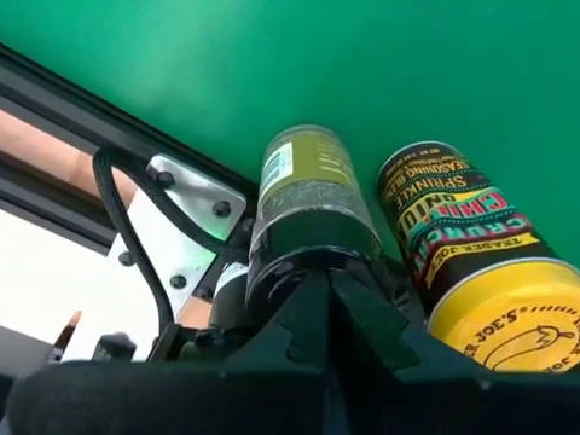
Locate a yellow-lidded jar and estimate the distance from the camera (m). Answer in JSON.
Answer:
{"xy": [493, 272], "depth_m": 0.119}

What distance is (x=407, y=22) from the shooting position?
174 mm

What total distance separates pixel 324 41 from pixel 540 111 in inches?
4.42

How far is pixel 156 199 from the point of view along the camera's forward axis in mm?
180

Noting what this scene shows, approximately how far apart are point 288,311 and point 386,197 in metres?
0.13

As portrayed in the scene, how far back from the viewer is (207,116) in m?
0.20

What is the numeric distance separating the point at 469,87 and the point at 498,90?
0.01 meters

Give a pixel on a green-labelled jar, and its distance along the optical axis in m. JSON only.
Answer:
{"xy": [311, 198], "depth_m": 0.131}

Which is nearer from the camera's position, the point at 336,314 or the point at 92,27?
the point at 336,314

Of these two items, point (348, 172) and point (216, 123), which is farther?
point (216, 123)

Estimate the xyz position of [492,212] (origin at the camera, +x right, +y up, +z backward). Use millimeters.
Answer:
(75, 2, -147)

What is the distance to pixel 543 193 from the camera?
21.8 centimetres

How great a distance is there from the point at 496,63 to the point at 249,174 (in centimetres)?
13.0

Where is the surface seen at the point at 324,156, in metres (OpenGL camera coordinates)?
(0.014, 0.025, -0.161)

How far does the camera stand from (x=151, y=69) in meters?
0.18

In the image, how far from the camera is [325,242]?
112 mm

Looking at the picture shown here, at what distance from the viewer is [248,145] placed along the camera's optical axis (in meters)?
0.20

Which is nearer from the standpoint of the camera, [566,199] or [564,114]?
[564,114]

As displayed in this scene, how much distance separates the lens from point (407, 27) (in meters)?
0.17
